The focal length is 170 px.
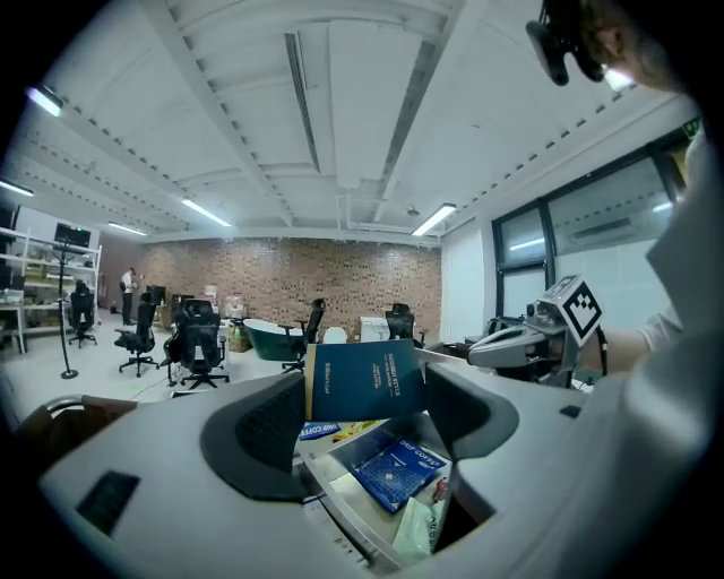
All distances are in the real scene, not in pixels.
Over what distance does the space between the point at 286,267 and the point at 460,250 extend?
356.2 cm

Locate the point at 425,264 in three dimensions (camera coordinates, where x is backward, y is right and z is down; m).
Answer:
(-3.797, 1.392, -0.541)

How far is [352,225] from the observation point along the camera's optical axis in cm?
312.9

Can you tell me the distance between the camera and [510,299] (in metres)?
2.245

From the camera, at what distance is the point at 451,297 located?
3.393 meters

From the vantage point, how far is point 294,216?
11.015 ft

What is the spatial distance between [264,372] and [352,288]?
2226 millimetres

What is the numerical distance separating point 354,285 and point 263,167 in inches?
102.19

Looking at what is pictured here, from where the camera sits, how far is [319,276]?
11.394 ft

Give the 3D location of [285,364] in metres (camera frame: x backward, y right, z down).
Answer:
(-2.564, -1.328, 1.291)

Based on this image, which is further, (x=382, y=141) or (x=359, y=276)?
(x=359, y=276)

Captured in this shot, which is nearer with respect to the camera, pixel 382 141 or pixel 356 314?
pixel 382 141

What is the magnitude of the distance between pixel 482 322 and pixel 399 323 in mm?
1386

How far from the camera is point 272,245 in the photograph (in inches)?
132.55

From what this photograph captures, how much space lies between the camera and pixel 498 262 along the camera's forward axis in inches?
97.34

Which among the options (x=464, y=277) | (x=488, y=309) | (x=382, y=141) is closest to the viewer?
(x=382, y=141)

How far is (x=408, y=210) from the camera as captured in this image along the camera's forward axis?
2.407m
